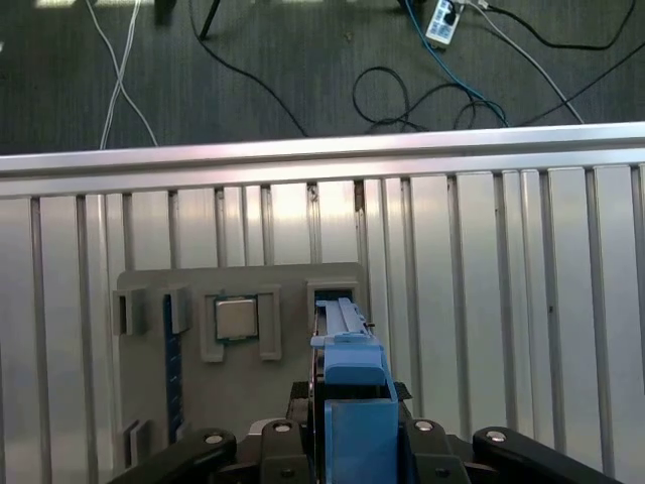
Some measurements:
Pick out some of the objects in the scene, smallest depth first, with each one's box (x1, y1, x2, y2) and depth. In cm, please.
1. silver CPU chip: [216, 298, 258, 340]; 32.3 cm
2. gray plastic board: [113, 263, 367, 467]; 32.9 cm
3. white power strip: [425, 0, 464, 48]; 117.4 cm

